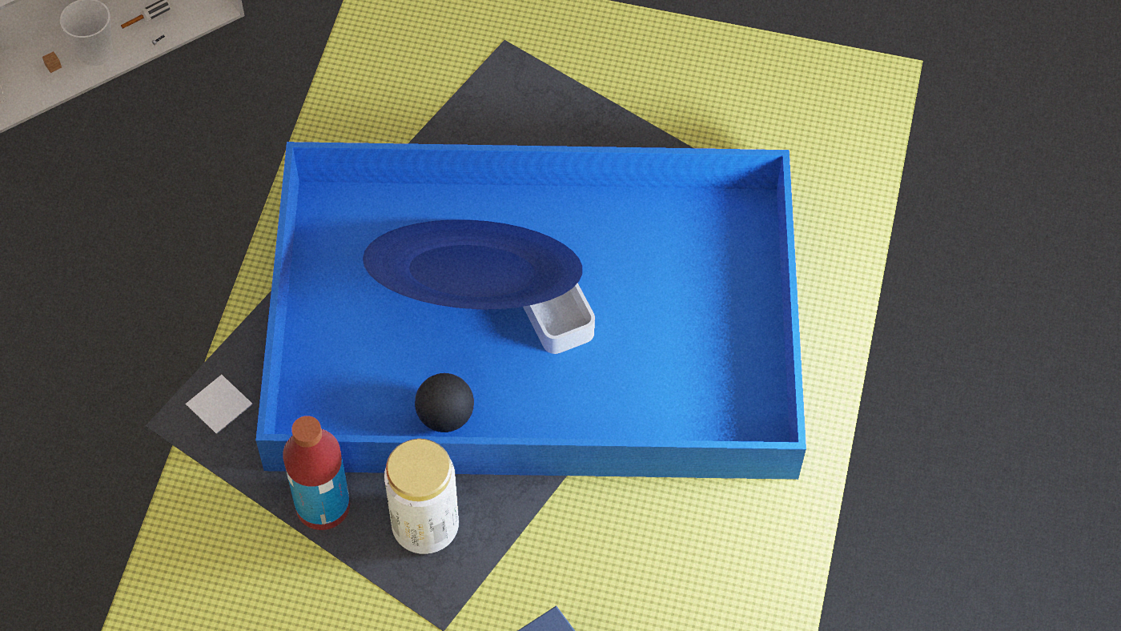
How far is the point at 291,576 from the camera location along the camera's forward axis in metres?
2.145

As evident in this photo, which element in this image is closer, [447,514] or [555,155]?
[447,514]

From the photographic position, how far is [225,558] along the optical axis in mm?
2155

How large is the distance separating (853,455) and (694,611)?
3.397 feet

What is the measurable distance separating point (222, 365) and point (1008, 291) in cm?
150.9

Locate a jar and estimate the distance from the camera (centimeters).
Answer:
[422,496], 203.7 centimeters

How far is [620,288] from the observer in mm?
2333

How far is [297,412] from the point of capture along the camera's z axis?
2244 millimetres

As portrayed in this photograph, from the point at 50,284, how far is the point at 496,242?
1.196 meters

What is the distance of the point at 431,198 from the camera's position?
2397 mm

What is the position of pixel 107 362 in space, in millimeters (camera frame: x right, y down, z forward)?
(-732, 76, 3182)

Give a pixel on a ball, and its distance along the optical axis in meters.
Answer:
(444, 402), 2.182 meters

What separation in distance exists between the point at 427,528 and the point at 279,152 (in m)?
1.439

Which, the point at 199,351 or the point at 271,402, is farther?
the point at 199,351

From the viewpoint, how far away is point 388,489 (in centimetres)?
205.9

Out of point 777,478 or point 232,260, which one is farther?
point 232,260

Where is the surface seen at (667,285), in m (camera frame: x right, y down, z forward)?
(0.127, -0.036, 2.336)

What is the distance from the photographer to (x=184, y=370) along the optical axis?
10.420 feet

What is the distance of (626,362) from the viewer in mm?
2282
